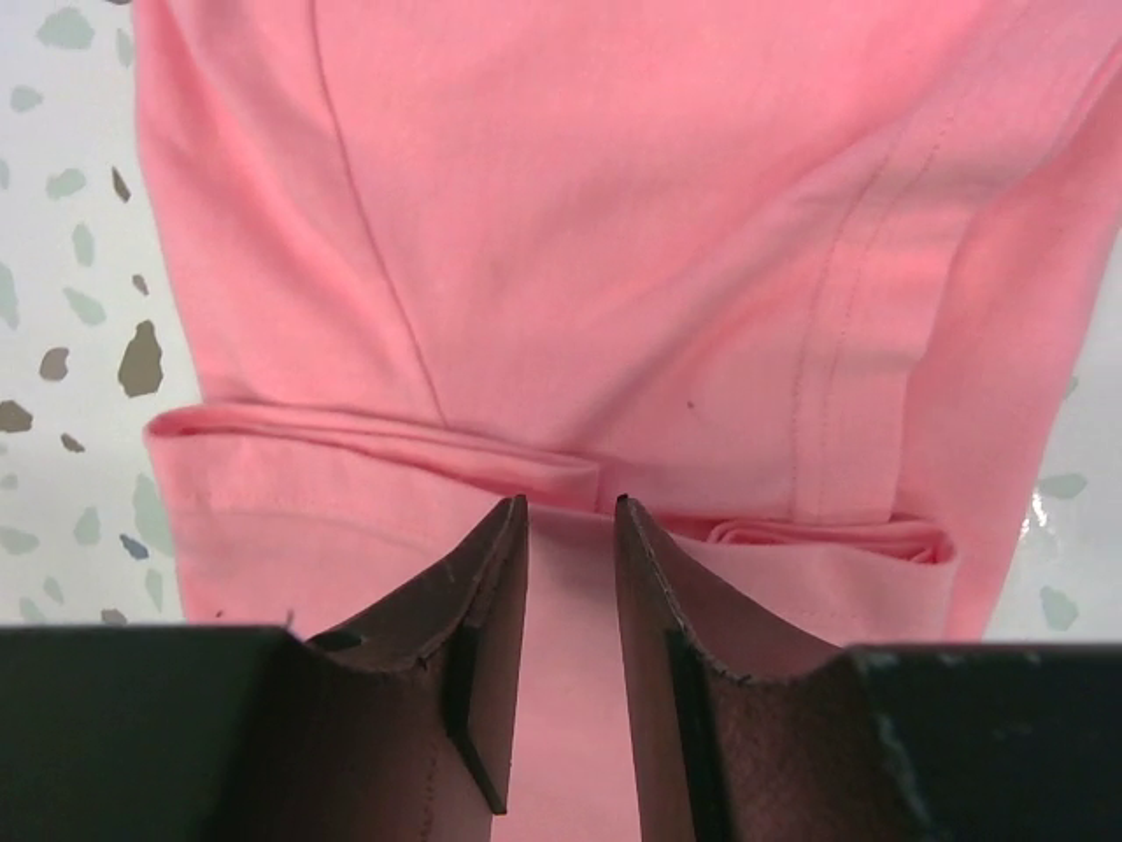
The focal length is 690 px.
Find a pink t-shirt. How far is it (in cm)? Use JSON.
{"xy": [749, 267], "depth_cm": 15.3}
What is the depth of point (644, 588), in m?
0.098
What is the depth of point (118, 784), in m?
0.030
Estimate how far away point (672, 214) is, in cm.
15.7
